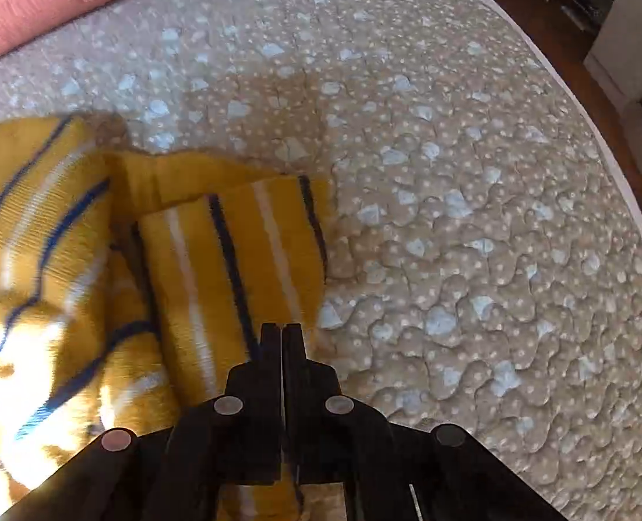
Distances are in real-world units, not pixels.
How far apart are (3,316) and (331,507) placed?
0.532ft

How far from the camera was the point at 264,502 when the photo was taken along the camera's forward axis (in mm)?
107

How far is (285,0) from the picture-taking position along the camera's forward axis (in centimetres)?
25.7

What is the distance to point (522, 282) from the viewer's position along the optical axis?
0.559 feet

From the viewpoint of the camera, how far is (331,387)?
0.09 m

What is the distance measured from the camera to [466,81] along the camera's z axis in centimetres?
22.2

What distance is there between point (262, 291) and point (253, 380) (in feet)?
0.20

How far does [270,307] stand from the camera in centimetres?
14.7

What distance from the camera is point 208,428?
0.225ft

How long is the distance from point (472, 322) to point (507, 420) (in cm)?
5.4

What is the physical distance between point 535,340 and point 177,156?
21.3 cm

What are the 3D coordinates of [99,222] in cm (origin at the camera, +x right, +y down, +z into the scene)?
(-9.2, -1.5, 12.9)

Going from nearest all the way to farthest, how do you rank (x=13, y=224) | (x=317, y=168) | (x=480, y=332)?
(x=13, y=224)
(x=480, y=332)
(x=317, y=168)

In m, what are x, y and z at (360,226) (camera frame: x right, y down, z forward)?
(0.020, -0.017, 0.181)

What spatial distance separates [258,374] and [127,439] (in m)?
0.04

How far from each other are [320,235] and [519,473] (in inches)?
6.23

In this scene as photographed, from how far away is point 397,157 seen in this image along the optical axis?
19.4cm

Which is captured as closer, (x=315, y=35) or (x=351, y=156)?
(x=351, y=156)

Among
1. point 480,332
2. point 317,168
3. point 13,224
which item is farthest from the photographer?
point 317,168

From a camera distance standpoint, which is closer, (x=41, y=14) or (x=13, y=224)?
(x=13, y=224)

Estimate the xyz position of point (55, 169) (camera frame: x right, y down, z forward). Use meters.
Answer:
(-0.121, -0.041, 0.128)

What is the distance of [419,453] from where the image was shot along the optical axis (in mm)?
71

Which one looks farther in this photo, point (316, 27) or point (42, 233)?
point (316, 27)
